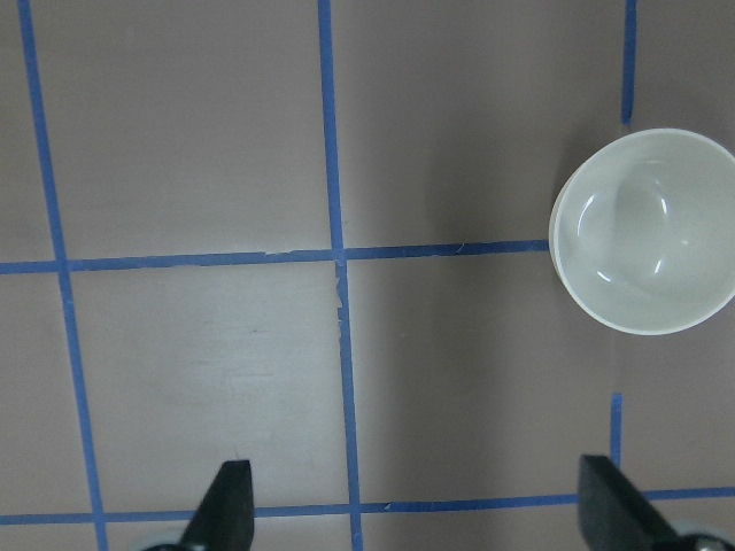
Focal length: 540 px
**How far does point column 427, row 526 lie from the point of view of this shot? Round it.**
52 centimeters

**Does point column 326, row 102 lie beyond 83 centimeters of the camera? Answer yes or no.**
No

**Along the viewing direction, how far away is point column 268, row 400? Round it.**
49 centimeters

